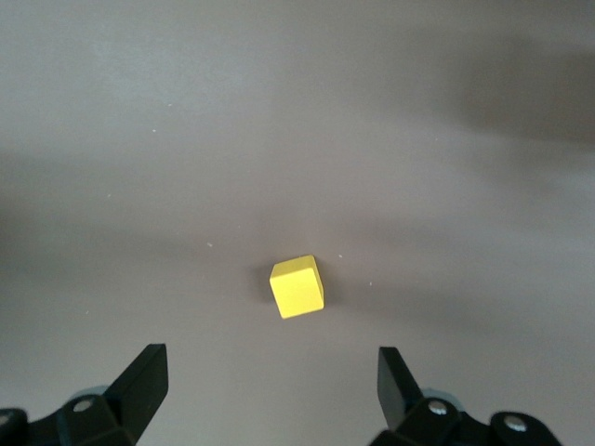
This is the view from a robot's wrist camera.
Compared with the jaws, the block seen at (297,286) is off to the right.
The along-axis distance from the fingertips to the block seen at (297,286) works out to 22.0 cm.
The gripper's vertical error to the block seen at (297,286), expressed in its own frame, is 3.3 cm down.
